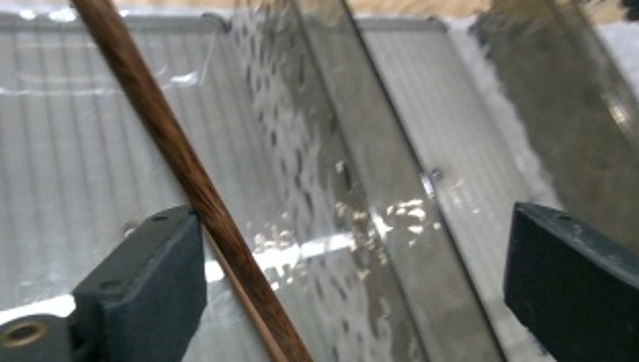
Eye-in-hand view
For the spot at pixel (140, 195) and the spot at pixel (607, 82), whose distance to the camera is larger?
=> the spot at pixel (607, 82)
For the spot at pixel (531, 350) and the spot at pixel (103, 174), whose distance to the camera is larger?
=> the spot at pixel (531, 350)
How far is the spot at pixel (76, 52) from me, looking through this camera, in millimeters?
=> 232 millimetres
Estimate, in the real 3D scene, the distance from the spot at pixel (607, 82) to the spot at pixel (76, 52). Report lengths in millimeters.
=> 304 millimetres
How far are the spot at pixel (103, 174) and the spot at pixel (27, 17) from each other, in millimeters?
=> 97 millimetres
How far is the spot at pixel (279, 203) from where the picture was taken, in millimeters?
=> 232 millimetres
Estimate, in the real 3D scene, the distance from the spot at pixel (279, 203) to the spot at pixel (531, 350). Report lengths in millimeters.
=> 166 millimetres
